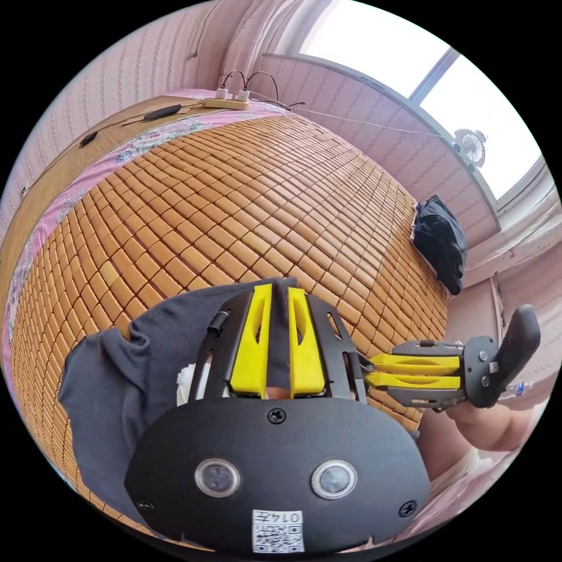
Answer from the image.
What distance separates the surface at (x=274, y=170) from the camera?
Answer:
The surface at (x=274, y=170) sits about 302 mm away.
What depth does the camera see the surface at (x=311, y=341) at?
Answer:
I'd estimate 80 mm.
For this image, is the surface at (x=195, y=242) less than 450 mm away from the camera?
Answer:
Yes
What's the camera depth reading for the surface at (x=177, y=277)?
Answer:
The depth is 181 mm.
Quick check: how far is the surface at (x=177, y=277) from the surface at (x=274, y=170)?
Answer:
Around 291 mm, point to point.
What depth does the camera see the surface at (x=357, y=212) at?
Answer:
Roughly 331 mm from the viewpoint.
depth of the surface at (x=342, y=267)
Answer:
Somewhere near 259 mm.
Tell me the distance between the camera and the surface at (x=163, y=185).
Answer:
215 mm or so.
